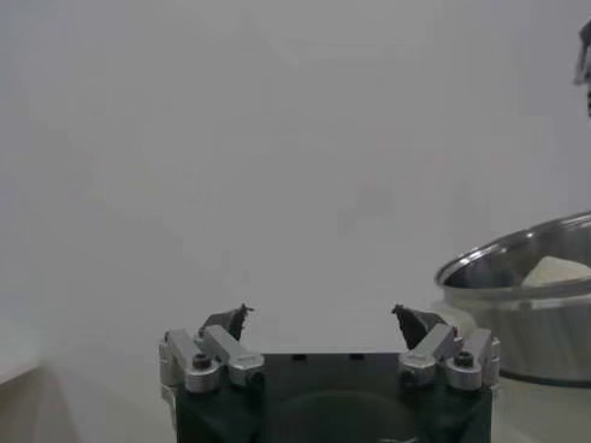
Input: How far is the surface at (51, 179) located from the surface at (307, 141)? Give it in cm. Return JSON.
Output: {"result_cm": 43.8}
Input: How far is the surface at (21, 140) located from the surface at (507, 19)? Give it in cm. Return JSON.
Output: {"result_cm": 84.1}
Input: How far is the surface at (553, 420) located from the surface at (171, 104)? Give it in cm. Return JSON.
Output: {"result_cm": 64.3}
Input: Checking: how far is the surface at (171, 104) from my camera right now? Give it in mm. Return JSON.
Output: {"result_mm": 660}
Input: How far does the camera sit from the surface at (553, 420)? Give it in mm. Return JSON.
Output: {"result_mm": 278}
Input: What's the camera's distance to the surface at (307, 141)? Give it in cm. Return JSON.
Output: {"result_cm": 65.1}
